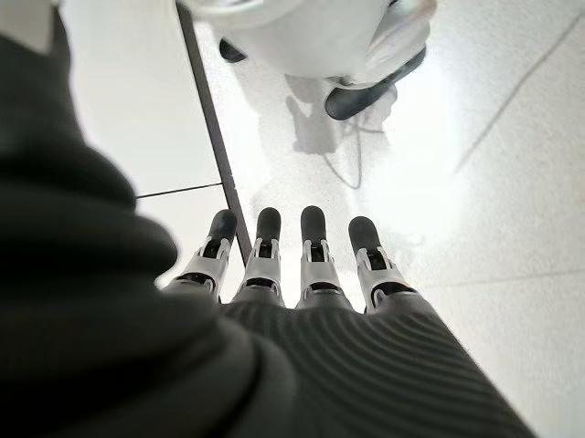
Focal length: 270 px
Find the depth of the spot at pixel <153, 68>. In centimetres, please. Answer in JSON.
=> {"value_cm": 42.8}
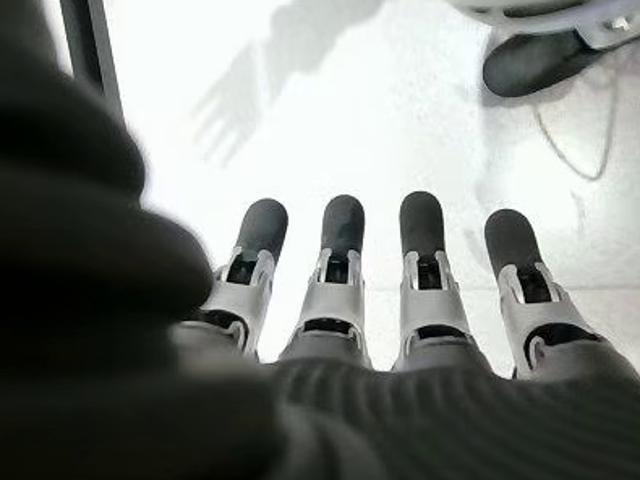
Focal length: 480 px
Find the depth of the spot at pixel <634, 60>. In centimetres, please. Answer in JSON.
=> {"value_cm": 47.4}
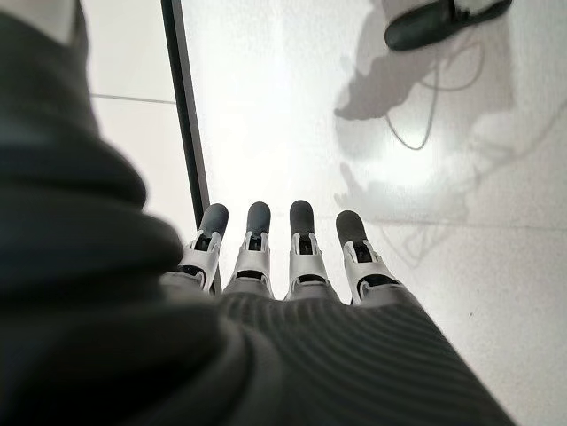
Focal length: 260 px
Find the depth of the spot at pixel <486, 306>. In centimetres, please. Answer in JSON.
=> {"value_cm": 54.7}
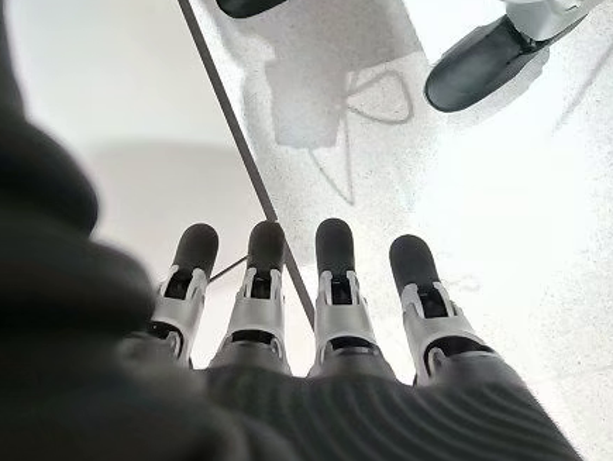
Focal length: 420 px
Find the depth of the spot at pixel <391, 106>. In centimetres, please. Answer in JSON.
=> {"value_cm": 55.8}
